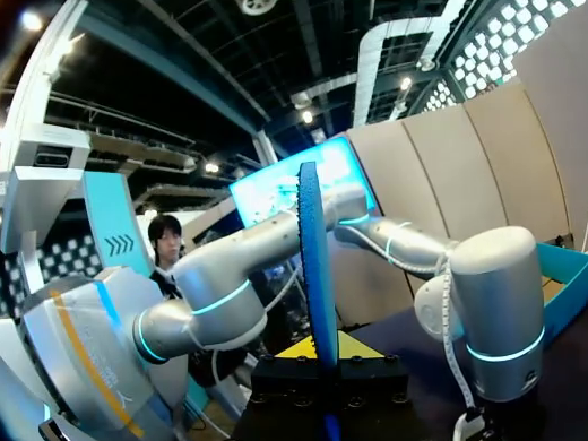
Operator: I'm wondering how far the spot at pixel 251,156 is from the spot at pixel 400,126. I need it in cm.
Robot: 486.2 centimetres
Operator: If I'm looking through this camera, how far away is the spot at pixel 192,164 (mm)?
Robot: 5577 millimetres
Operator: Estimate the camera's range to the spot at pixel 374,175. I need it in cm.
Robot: 192.2 centimetres
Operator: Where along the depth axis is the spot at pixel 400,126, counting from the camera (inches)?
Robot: 80.1 inches
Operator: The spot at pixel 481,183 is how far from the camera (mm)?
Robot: 1892 millimetres
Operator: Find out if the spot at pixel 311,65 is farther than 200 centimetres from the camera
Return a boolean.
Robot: true
